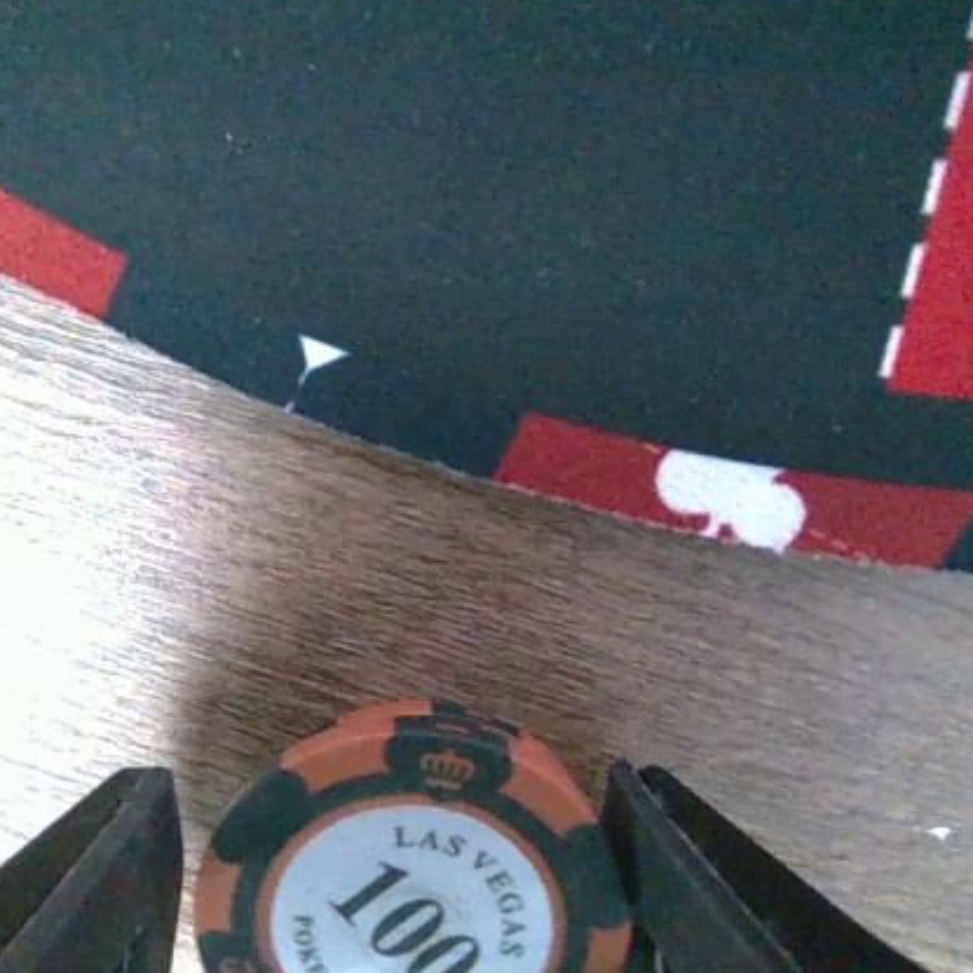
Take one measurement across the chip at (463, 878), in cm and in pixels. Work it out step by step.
Real size: about 3.9 cm
Endpoints: (198, 878), (617, 878)
Size in pixels = 617 - 198 = 419 px
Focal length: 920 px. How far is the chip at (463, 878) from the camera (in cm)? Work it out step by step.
Depth = focal length * real size / size in pixels = 920 * 3.9 / 419 = 8.6 cm
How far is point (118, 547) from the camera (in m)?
0.10
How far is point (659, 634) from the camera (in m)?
0.10
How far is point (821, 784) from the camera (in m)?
0.10
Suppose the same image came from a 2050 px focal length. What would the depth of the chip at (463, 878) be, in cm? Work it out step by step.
Depth = focal length * real size / size in pixels = 2050 * 3.9 / 419 = 19.1 cm
